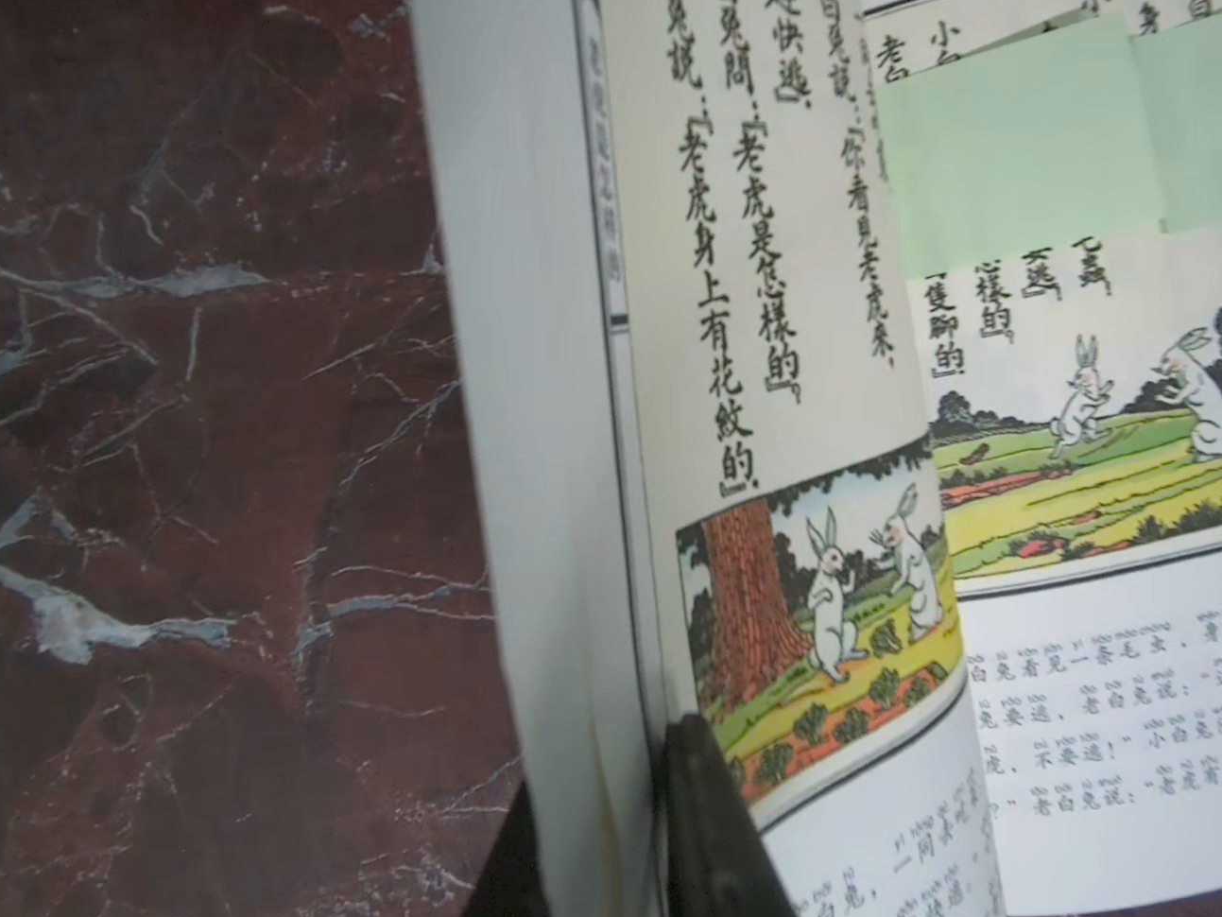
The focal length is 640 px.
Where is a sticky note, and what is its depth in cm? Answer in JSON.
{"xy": [1018, 153], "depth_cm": 18.3}
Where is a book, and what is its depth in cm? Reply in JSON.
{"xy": [1006, 527], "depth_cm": 18.4}
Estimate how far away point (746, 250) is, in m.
0.11
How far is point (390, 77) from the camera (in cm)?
19.4
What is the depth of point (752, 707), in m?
0.10
